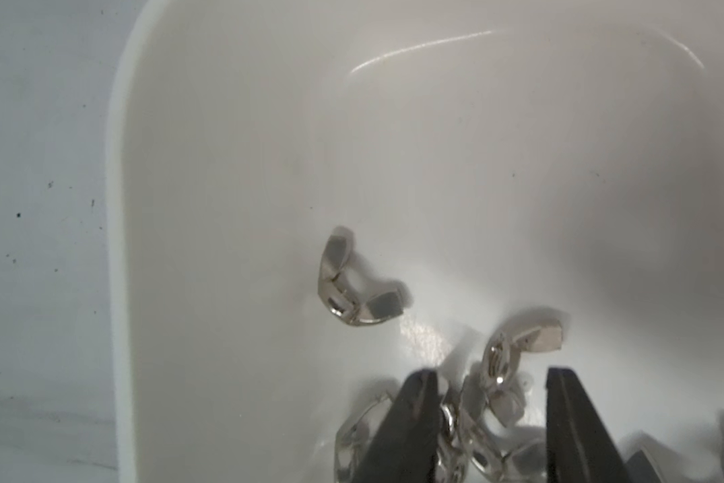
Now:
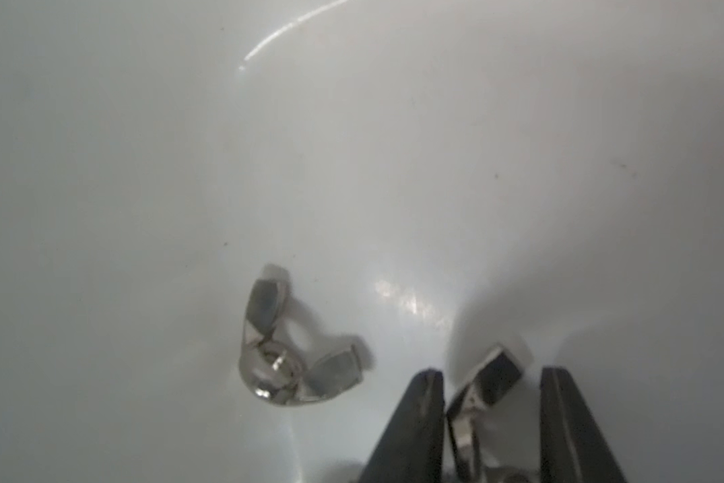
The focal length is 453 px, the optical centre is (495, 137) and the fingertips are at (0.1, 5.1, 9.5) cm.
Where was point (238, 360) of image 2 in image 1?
[316, 289]
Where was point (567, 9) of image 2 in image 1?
[562, 70]
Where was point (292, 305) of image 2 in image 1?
[353, 257]
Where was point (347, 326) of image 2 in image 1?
[394, 273]
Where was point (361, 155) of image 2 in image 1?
[416, 152]
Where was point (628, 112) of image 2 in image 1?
[600, 140]
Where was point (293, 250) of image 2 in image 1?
[358, 216]
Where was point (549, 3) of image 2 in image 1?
[551, 65]
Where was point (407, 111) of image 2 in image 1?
[452, 125]
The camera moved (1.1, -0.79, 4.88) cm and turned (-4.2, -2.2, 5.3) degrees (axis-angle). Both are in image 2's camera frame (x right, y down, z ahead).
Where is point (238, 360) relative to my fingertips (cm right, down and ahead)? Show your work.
Same point in image 1: (316, 289)
Lens distortion: small
Corrected for the turn = (316, 289) rotated by (4.2, 2.2, -5.3) degrees = (352, 266)
Disparity in x = 352 − 238 = 114 px
Pixels from centre = 352 − 495 = -143 px
Depth = (focal length × move right − pixels from centre × move ahead) / disparity = (453 × 1.1 − (-143) × 4.88) / 114 = (498.3 − (-697.84)) / 114 = 1196.14 / 114 = 10.5 cm
Right of the camera ≈ -6.0 cm
Down from the camera ≈ 4.8 cm
Offset = (right, down, depth) − fingertips = (-6.0, 4.8, 10.5) − (0.1, 5.1, 9.5) = (-6.1, -0.3, 1.0) cm
If I closed now, would that point be between the fingertips? no
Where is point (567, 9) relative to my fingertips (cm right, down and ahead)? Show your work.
Same point in image 1: (562, 70)
Lens distortion: small, but non-square pixels can throw off triangulation
Estimated depth ≈ 9.4 cm
Right of the camera = (x − centre x) × depth / focal length = (567 − 495) × 9.4 / 453 = 1.5 cm
Down from the camera = (y − centre y) × depth / focal length = (9 − 137) × 9.4 / 453 = -2.7 cm
Offset = (right, down, depth) − fingertips = (1.5, -2.7, 9.4) − (0.1, 5.1, 9.5) = (1.4, -7.8, -0.1) cm
If I closed now, would that point be between the fingertips? no
